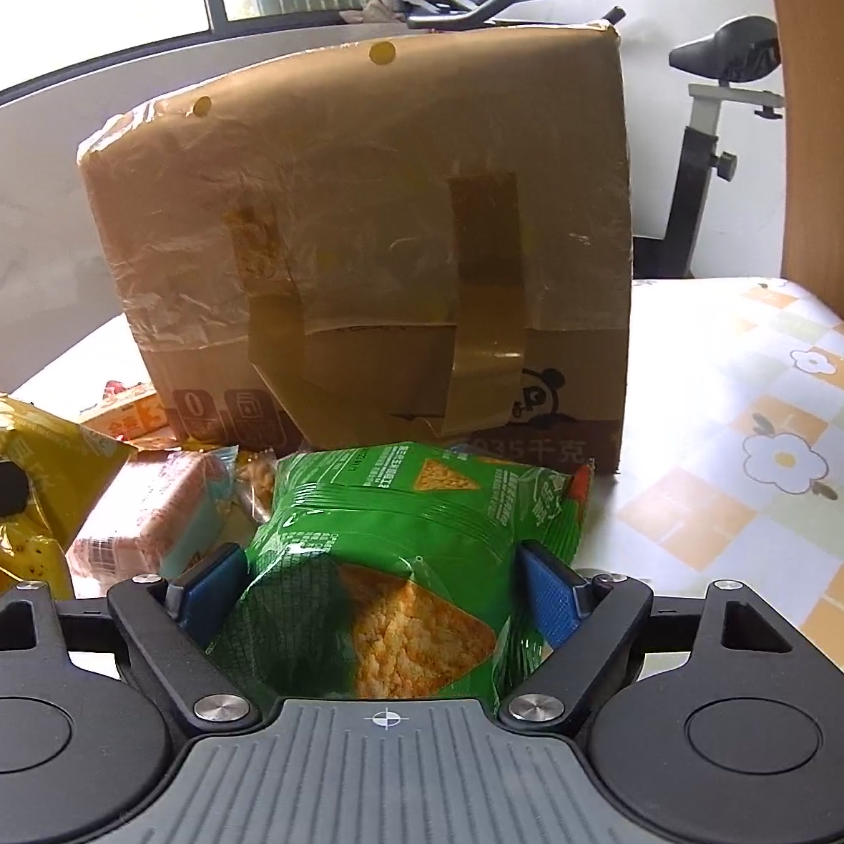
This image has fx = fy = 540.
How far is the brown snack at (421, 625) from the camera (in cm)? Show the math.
True size ~ 2.5 cm
Endpoints: (352, 634), (477, 619)
Apparent size = sqrt((477 - 352)**2 + (634 - 619)**2) = 126 px
Distance = focal length * true size / apparent size = 540 * 2.5 / 126 = 10.7 cm
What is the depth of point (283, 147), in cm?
21.1
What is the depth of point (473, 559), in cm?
11.4
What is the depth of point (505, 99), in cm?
17.4
